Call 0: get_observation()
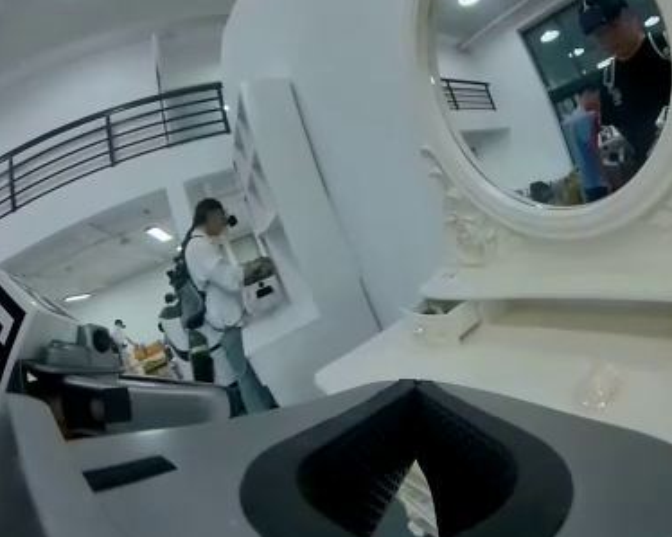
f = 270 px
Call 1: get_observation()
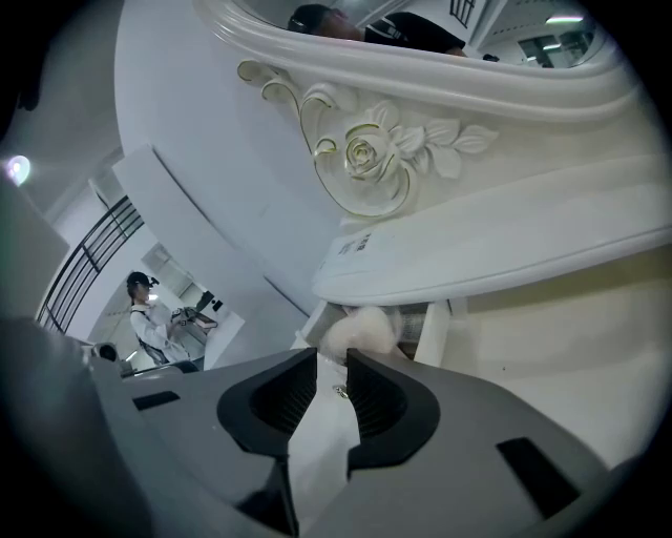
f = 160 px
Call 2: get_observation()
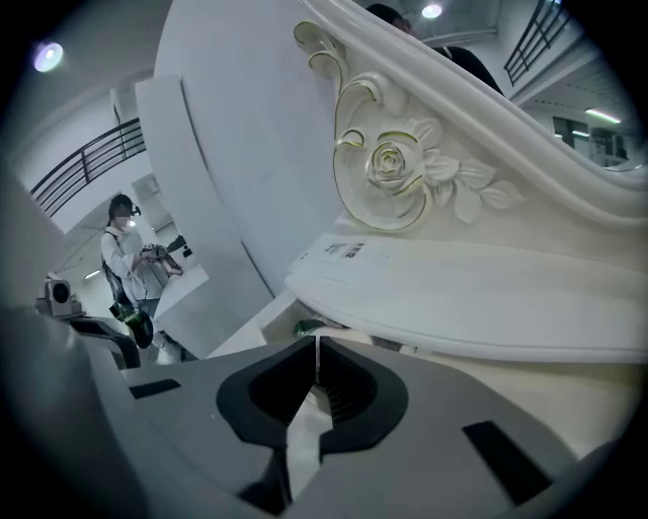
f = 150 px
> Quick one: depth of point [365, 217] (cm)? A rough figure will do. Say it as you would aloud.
twenty centimetres
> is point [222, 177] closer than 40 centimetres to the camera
no
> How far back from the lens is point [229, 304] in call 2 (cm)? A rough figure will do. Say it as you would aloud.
seventy-five centimetres
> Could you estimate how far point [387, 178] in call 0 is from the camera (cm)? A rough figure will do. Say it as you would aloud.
eighty-four centimetres
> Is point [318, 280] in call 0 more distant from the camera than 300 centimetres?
no
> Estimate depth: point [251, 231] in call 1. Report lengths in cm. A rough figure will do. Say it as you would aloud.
fifty-three centimetres
